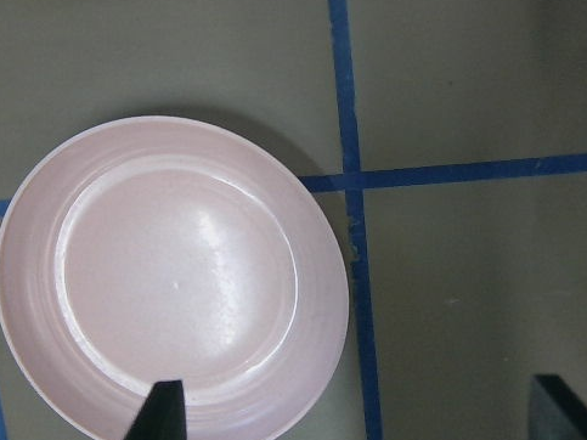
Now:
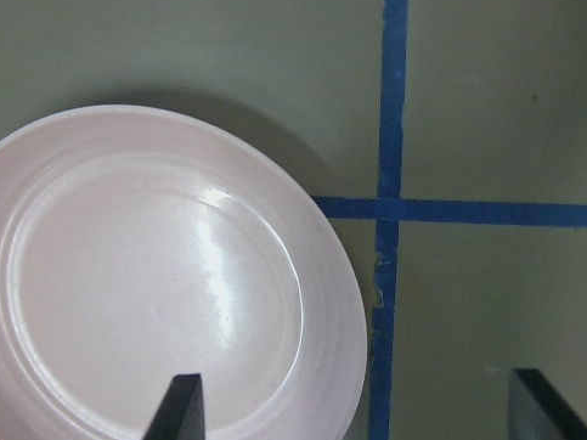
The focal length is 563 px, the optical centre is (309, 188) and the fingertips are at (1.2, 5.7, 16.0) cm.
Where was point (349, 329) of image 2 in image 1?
[334, 281]
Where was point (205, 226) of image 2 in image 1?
[213, 210]
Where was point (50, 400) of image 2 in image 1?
[95, 372]
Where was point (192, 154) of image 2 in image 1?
[199, 152]
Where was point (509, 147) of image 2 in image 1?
[438, 122]
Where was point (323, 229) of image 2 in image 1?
[308, 202]
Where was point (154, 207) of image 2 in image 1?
[171, 198]
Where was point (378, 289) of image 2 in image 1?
[353, 246]
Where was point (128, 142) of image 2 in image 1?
[147, 147]
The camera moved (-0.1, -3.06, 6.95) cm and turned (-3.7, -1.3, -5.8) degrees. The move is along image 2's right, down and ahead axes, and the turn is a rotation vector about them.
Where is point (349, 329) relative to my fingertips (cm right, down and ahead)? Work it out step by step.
In image 1: (334, 281)
Lens distortion: small
Corrected for the turn = (334, 281) rotated by (3.7, 1.3, 5.8) degrees = (339, 247)
Shift in y = 247 − 329 = -82 px
Pixels from centre = 247 − 188 = 59 px
Depth = (focal length × move down − pixels from centre × move ahead) / shift = (563 × (-3.06) − 59 × 6.95) / (-82) = (-1722.78 − 410.05) / (-82) = -2132.83 / (-82) = 26.0 cm
Right of the camera = (x − centre x) × depth / focal length = (349 − 309) × 26.0 / 563 = 1.8 cm
Down from the camera = (y − centre y) × depth / focal length = (329 − 188) × 26.0 / 563 = 6.5 cm
Offset = (right, down, depth) − fingertips = (1.8, 6.5, 26.0) − (1.2, 5.7, 16.0) = (0.6, 0.8, 10.0) cm
Is that point where the fingertips would close? no
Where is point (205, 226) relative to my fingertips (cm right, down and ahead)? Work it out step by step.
In image 1: (213, 210)
Lens distortion: small
Corrected for the turn = (213, 210) rotated by (3.7, 1.3, 5.8) degrees = (226, 165)
Shift in y = 165 − 226 = -61 px
Pixels from centre = 165 − 188 = -23 px
Depth = (focal length × move down − pixels from centre × move ahead) / shift = (563 × (-3.06) − (-23) × 6.95) / (-61) = (-1722.78 − (-159.85)) / (-61) = -1562.93 / (-61) = 25.6 cm
Right of the camera = (x − centre x) × depth / focal length = (205 − 309) × 25.6 / 563 = -4.7 cm
Down from the camera = (y − centre y) × depth / focal length = (226 − 188) × 25.6 / 563 = 1.7 cm
Offset = (right, down, depth) − fingertips = (-4.7, 1.7, 25.6) − (1.2, 5.7, 16.0) = (-5.9, -4.0, 9.6) cm
Is that point where the fingertips would close? no
